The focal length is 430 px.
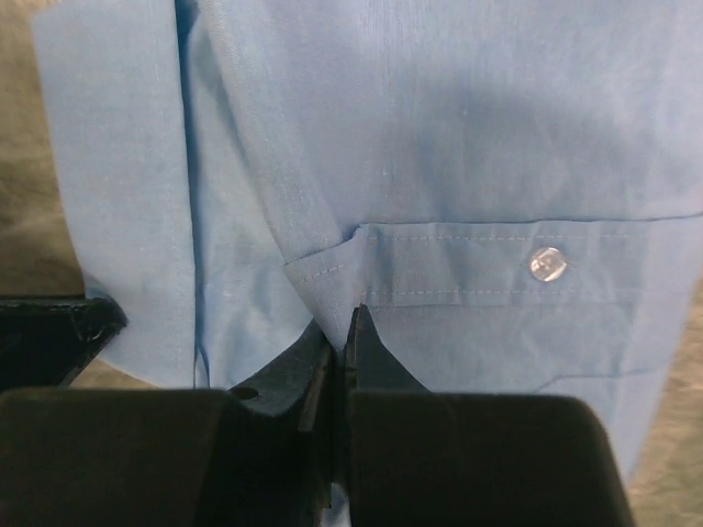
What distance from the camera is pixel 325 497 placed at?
8.0 centimetres

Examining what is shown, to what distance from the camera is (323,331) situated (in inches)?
4.49

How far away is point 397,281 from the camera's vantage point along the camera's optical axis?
18.2 centimetres

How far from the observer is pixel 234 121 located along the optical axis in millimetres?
147

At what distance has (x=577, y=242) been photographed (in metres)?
0.193

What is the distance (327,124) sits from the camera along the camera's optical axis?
0.514 ft

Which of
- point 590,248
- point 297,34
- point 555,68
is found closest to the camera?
point 297,34

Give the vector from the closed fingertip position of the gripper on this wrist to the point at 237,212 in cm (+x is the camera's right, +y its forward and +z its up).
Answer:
(-4.1, 1.3, 3.7)

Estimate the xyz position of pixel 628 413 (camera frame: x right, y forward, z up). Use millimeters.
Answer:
(156, 248, -88)

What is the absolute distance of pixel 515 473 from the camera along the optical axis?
30mm

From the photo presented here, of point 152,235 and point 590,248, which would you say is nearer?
point 152,235

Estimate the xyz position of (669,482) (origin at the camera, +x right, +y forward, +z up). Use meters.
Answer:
(0.216, 0.299, -0.155)

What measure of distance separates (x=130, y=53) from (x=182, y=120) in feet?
0.078

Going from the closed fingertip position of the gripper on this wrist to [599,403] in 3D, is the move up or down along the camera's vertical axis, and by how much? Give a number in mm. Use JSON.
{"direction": "down", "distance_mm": 60}

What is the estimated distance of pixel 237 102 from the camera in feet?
0.468

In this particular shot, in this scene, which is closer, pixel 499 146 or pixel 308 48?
pixel 308 48

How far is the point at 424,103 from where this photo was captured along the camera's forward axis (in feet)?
0.523

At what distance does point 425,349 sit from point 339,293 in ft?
0.214

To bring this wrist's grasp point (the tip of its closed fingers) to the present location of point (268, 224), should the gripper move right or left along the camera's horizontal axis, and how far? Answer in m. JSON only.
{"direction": "left", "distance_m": 0.029}

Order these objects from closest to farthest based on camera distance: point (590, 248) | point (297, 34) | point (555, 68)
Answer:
point (297, 34)
point (555, 68)
point (590, 248)

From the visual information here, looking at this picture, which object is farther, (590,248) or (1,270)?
(590,248)

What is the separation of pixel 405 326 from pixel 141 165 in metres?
0.122

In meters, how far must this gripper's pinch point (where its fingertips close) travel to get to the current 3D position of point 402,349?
0.056

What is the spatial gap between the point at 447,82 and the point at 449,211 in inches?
1.96

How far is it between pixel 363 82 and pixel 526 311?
0.412 ft

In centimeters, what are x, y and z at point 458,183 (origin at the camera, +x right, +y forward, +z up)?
(4.0, 17.5, 3.1)

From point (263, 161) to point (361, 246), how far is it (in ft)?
0.164
